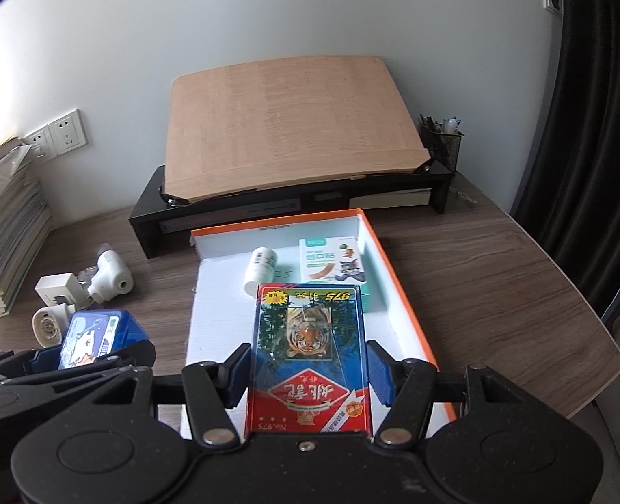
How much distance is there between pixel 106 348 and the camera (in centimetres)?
14.1

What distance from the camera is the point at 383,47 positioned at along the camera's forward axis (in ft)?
1.555

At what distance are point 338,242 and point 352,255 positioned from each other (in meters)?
0.028

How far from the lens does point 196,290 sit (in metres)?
0.358

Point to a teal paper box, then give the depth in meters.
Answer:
(332,263), 0.336 meters

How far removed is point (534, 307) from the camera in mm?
307

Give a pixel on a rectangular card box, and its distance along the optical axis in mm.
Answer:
[309,349], 129 mm

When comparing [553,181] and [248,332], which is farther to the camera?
[553,181]

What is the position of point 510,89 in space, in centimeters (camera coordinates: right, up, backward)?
(49.0, 41.3, -54.6)

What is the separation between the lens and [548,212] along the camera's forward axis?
660 mm

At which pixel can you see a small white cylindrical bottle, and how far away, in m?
(261, 269), 0.335 m

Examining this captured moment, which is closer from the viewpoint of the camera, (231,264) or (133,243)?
(231,264)

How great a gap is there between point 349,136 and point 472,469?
437mm

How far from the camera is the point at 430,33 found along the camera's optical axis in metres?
0.459

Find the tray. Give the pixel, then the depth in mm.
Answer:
(224, 323), 317 mm

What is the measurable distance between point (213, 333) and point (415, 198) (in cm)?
36.8

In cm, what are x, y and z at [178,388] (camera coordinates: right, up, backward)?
(-4.2, -4.2, -8.2)

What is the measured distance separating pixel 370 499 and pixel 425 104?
26.55 inches

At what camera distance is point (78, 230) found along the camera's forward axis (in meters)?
0.514

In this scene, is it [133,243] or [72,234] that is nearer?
[133,243]

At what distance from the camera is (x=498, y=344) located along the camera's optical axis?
0.900 feet
